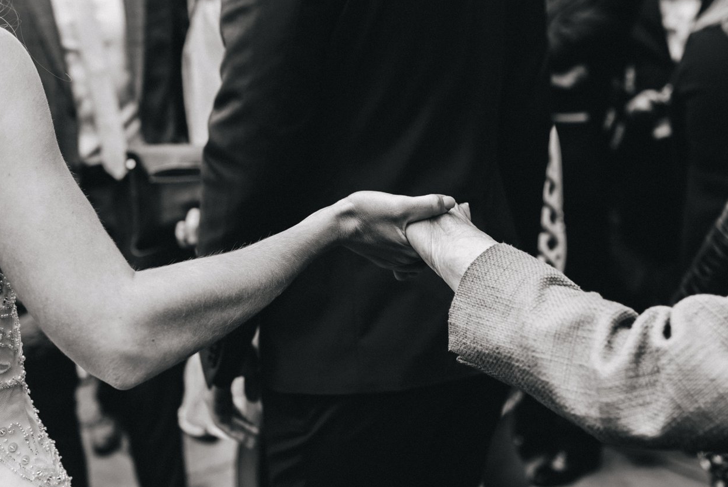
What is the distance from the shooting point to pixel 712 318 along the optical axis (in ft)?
3.40

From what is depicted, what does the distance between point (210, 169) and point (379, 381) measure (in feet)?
1.70

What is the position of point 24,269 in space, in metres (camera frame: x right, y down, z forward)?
(-0.43, 0.03, 1.21)

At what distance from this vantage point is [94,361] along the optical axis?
1.22 metres

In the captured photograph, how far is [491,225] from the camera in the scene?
188 centimetres

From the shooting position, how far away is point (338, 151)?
5.81 feet

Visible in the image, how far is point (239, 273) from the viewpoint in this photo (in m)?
1.37

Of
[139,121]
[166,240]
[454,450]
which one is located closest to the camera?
[454,450]

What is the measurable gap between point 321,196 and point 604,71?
2175 mm

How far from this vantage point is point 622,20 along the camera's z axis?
362cm

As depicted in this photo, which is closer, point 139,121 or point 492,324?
point 492,324

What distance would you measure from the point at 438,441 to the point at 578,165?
191cm

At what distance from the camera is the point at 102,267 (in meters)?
1.23

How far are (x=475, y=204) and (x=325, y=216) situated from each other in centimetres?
44

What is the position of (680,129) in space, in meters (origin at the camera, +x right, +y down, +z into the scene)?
(1.10, -0.40, 3.14)

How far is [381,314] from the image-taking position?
1.81m

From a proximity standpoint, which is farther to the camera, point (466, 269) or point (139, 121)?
point (139, 121)

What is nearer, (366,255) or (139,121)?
(366,255)

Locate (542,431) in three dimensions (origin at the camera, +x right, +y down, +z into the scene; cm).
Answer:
(74, 78, 379)

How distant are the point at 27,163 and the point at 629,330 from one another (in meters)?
0.78

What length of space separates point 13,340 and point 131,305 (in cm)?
26

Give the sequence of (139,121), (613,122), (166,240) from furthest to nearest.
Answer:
1. (613,122)
2. (139,121)
3. (166,240)

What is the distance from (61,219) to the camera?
1.21m
